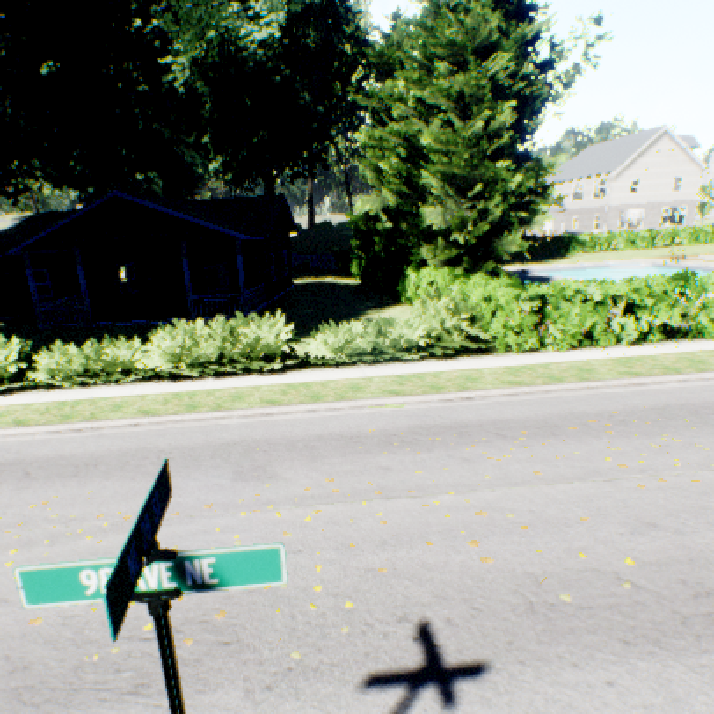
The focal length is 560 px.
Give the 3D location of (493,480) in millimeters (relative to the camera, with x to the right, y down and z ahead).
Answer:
(1912, 1800, 8014)

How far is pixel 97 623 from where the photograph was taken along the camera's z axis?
5.04 m

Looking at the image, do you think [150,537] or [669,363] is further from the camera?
[669,363]

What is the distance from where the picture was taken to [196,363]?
14441mm

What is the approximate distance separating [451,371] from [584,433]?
4.59 meters

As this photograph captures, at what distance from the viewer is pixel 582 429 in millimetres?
9965

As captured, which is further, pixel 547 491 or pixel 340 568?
pixel 547 491

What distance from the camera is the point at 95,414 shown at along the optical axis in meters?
11.7

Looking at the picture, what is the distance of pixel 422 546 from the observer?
6.33 metres

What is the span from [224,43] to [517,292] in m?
26.2

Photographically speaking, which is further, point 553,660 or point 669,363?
point 669,363

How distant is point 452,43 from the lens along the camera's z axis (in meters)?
24.9

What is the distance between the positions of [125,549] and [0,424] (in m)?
11.7

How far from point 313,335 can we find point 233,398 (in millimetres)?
4172

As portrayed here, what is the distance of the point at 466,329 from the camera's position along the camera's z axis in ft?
50.9

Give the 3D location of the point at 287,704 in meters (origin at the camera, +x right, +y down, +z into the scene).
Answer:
(-0.54, 2.72, 4.08)

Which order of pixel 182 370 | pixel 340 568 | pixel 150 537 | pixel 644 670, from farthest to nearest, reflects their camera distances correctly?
pixel 182 370, pixel 340 568, pixel 644 670, pixel 150 537

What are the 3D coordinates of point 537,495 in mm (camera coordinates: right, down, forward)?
(2377, 1877, 7542)

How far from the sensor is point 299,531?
6719mm

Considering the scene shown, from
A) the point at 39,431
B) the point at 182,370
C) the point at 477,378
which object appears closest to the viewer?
the point at 39,431

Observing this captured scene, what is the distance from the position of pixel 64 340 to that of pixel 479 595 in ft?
72.2

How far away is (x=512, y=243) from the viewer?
2572 cm

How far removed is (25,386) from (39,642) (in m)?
11.3
